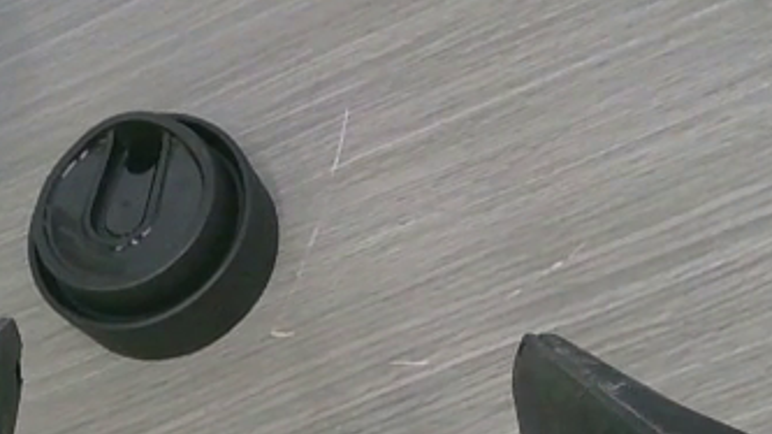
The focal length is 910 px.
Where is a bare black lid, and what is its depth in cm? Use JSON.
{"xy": [151, 230], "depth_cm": 31.0}
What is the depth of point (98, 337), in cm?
32.4
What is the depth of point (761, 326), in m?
0.28
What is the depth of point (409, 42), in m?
0.36
